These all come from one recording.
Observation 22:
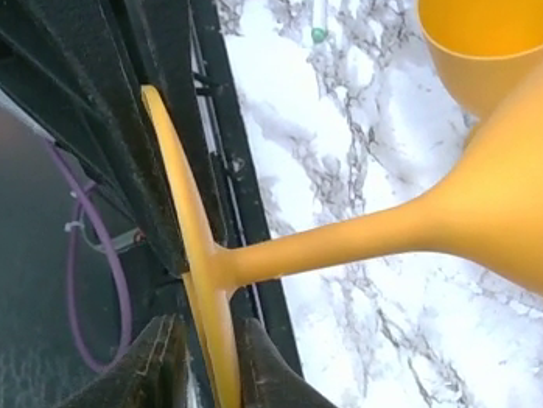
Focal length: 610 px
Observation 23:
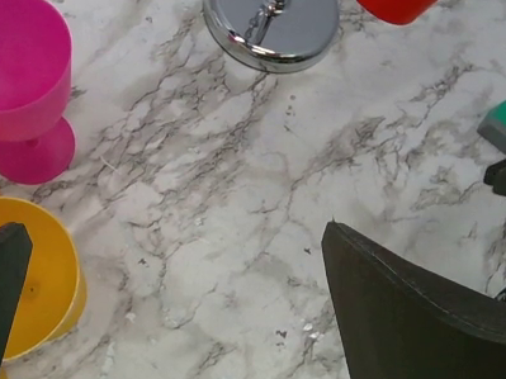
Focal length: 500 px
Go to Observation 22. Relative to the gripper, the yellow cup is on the right.
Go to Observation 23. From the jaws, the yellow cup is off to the left as seen in the photo.
